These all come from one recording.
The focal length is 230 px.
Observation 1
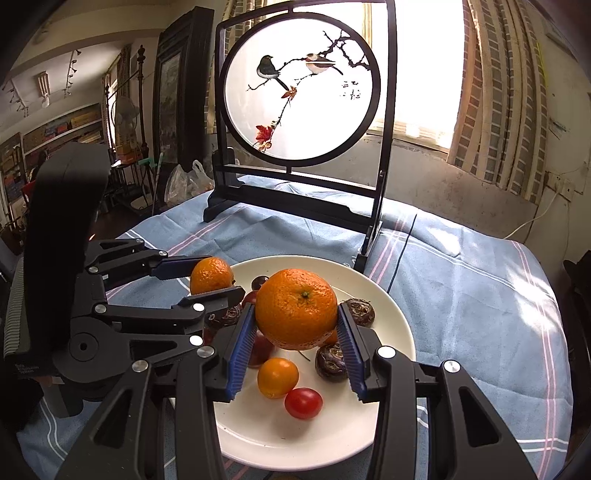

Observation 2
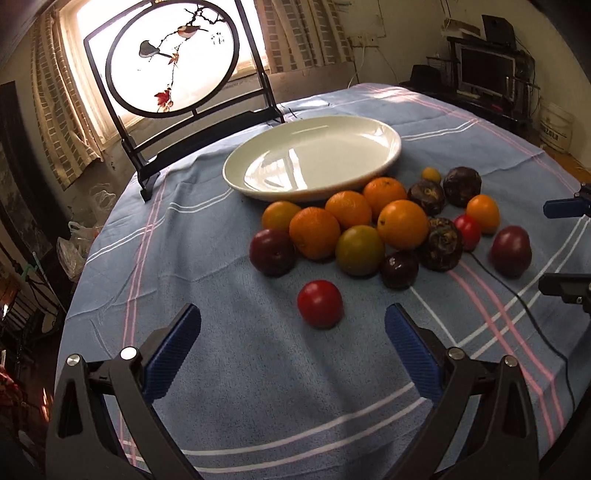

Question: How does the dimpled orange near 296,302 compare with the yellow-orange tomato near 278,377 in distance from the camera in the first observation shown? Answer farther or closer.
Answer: closer

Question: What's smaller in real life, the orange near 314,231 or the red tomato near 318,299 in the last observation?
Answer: red tomato

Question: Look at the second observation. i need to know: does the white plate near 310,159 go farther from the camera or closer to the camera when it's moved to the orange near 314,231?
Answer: closer

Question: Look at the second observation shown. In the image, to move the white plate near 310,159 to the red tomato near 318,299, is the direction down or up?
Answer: down

